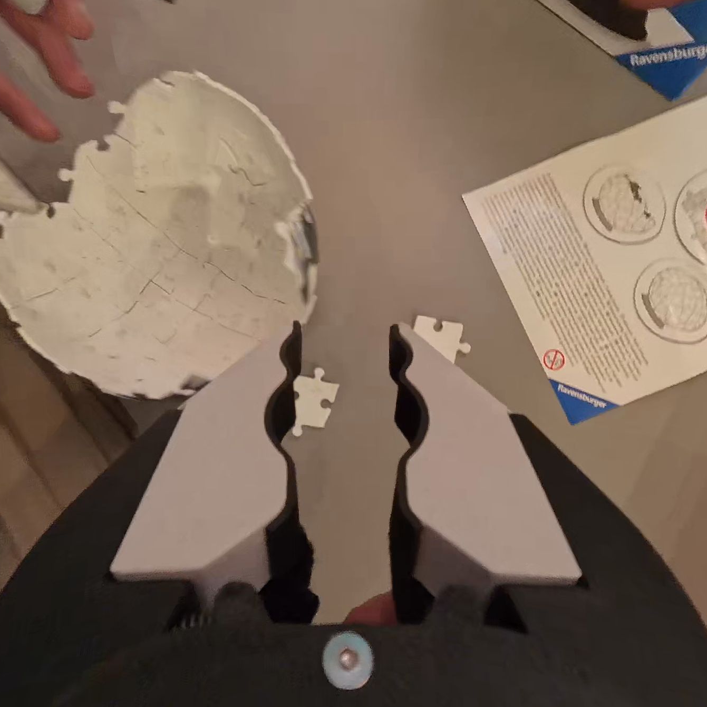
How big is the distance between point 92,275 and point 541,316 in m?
0.236

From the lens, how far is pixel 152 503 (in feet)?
0.233

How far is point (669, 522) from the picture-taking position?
23.4 centimetres

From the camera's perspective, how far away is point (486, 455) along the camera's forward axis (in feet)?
0.271

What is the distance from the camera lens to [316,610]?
22.3 cm

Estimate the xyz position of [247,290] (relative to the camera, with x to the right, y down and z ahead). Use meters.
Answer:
(-0.052, -0.031, 0.207)

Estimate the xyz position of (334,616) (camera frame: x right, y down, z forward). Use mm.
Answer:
(-10, 142, 223)

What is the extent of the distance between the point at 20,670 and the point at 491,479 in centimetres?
7.3

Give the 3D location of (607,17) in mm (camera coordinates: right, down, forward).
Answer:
(151, -199, 261)

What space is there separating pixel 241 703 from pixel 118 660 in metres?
0.016

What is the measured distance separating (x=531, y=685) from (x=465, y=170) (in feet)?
0.878

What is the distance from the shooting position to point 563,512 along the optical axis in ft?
0.235

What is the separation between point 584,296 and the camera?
0.253 m

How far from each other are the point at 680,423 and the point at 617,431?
1.43 inches

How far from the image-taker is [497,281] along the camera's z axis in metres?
0.254

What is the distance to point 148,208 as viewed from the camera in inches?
8.09

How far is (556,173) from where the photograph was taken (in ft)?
0.865
